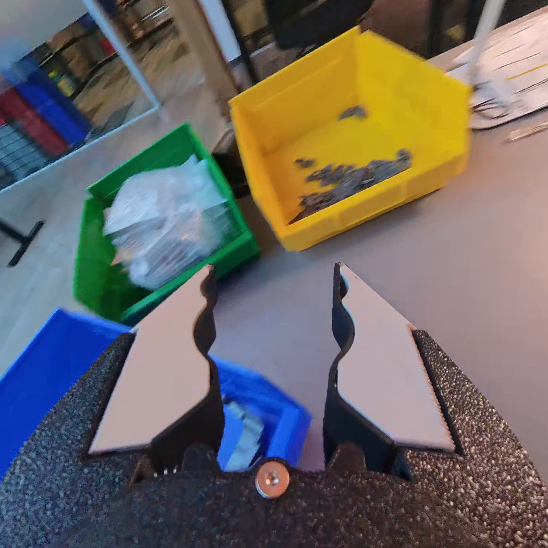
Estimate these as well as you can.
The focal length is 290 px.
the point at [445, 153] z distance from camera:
0.301 m
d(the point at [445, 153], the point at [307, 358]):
0.252 m
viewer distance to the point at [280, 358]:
0.294 m
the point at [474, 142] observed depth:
0.367 m
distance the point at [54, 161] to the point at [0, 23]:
1.508 m
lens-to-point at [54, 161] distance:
4.284 m
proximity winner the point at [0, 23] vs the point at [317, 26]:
The point at [317, 26]
